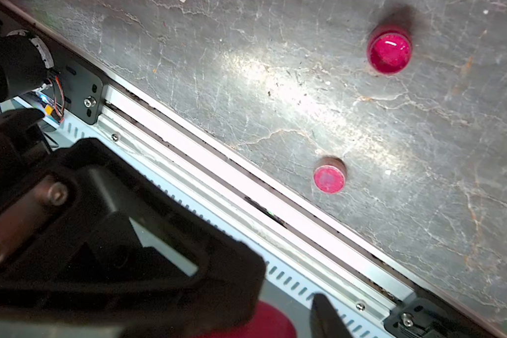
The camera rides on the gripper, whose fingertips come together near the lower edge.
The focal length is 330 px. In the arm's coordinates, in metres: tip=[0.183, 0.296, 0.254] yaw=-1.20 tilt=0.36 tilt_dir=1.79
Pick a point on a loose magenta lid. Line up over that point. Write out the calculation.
Loose magenta lid: pixel (328, 178)
Going straight down, the gripper lands at: (336, 79)
Gap right in the image ≈ 0.002 m
Gap up in the image ≈ -0.093 m
Image right, in the arm's axes = (cos(yaw), sin(yaw)) = (cos(-1.20), sin(-1.20)) = (0.362, -0.932)
Image up, in the arm's axes = (-sin(yaw), cos(yaw)) = (0.932, 0.362)
Move = gap right * image right + gap up * image up = 0.002 * (0.362, -0.932) + (-0.093) * (0.932, 0.362) = (-0.086, -0.036) m
Goal = tip + move = (0.183, 0.296) + (-0.086, -0.036) = (0.097, 0.260) m
Distance to move = sqrt((-0.086)^2 + (-0.036)^2) = 0.093 m
Lined up before the move (within 0.02 m)? 0.093 >= 0.02, so no
